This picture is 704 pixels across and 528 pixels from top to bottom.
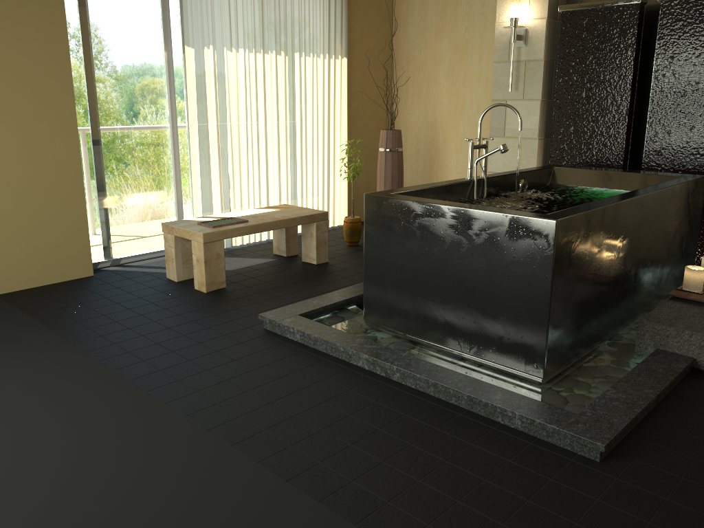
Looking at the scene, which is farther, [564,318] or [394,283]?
[394,283]

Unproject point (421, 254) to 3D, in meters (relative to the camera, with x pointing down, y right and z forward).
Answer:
(0.00, 0.34, 2.99)

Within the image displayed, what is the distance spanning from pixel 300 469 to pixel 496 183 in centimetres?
247

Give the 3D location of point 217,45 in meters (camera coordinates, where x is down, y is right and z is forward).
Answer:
(-1.64, -1.05, 4.77)

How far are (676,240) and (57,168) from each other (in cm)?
400

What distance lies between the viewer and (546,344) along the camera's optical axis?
2.60 metres

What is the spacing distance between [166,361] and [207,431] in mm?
724

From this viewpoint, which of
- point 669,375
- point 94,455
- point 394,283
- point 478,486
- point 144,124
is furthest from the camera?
point 144,124

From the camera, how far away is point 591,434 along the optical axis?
214 cm

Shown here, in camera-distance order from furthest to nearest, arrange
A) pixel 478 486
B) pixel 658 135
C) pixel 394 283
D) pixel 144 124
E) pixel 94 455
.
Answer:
pixel 144 124 > pixel 658 135 > pixel 394 283 > pixel 94 455 > pixel 478 486

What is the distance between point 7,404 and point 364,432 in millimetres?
1492

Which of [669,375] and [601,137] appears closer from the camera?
[669,375]

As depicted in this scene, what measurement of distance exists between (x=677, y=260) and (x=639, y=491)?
226 cm

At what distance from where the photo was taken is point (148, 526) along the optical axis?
1.80m

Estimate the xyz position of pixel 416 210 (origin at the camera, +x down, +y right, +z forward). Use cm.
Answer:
(-21, 32, 296)

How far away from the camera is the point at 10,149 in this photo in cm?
387

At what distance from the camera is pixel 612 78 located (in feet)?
14.9

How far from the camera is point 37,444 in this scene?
2.23m

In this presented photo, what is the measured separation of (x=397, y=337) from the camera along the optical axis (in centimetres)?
320

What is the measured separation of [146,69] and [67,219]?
1295 millimetres

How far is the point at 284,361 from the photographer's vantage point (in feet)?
9.65

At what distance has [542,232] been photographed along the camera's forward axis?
2523mm

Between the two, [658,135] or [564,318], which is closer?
[564,318]
